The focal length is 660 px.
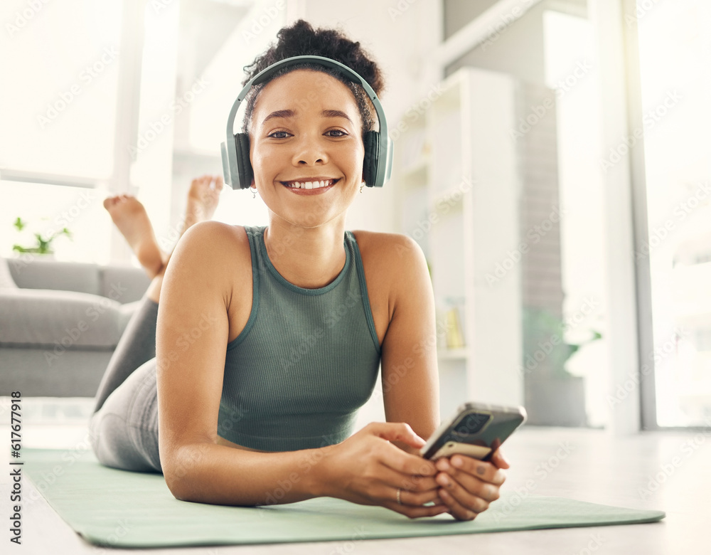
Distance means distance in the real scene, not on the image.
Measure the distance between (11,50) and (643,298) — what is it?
4050 mm

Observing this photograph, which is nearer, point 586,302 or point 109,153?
point 586,302

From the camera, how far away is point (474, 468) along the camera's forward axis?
752 mm

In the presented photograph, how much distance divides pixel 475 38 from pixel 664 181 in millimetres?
1895

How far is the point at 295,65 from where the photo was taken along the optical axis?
1.08m

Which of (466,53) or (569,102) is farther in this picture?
(466,53)

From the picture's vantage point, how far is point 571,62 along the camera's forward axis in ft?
11.8

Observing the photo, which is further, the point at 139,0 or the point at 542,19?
the point at 139,0

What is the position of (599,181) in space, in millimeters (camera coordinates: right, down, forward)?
(1211, -479, 3270)

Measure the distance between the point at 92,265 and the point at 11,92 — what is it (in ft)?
4.91

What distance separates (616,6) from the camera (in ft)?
10.8

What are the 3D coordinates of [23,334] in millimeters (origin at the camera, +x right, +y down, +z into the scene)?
(-1284, 222, 2547)

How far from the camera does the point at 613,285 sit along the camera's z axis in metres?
3.12

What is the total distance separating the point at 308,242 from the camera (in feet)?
3.58

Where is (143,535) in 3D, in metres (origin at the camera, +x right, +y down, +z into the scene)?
(-0.22, 0.27, 0.69)

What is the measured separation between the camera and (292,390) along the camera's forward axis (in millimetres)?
1062

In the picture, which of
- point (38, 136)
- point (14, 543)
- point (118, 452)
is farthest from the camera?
point (38, 136)

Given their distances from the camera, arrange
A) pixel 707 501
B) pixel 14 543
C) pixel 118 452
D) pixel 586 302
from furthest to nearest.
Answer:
pixel 586 302
pixel 118 452
pixel 707 501
pixel 14 543

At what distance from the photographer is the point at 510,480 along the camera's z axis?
1441 mm

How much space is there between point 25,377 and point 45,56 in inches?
104

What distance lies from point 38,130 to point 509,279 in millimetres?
3117

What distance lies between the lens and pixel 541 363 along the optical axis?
3.66 metres

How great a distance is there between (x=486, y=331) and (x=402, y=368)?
2.75 m
